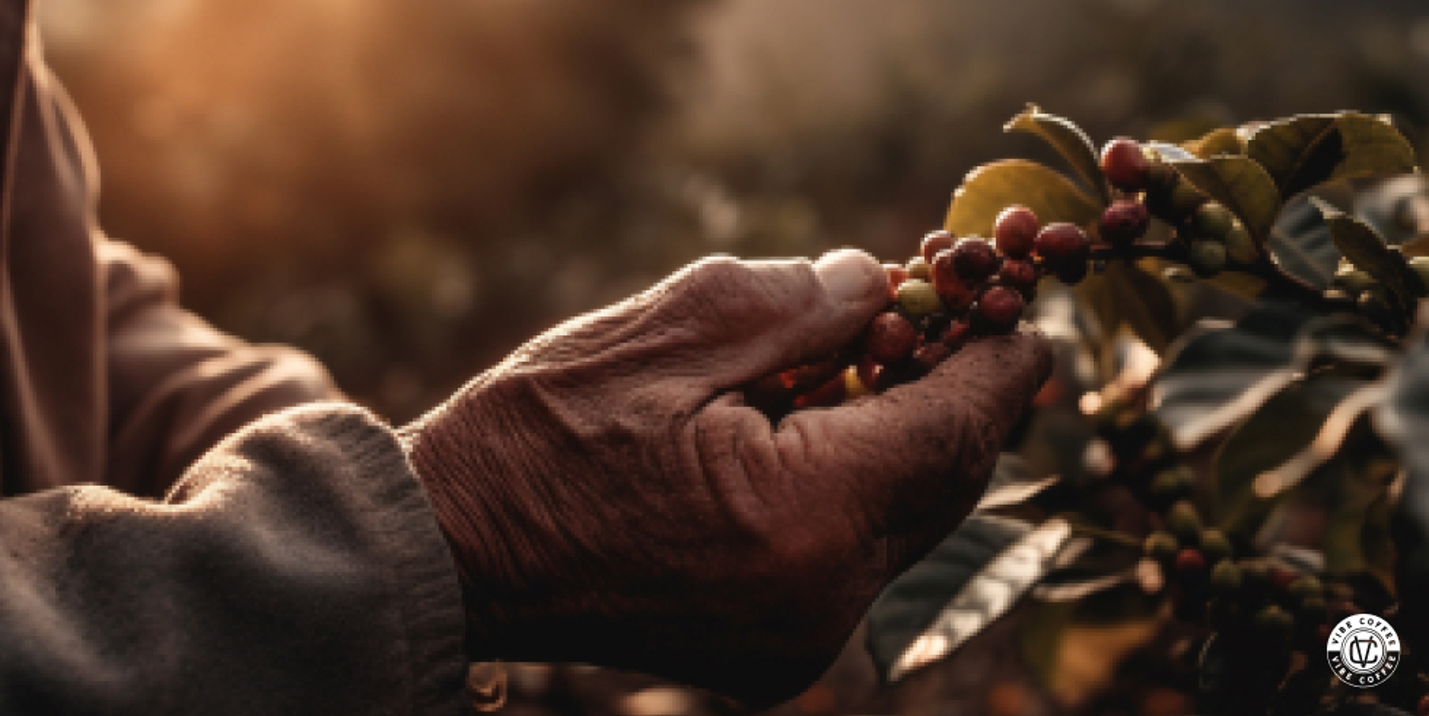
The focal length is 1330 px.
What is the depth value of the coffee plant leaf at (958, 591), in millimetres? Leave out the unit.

434

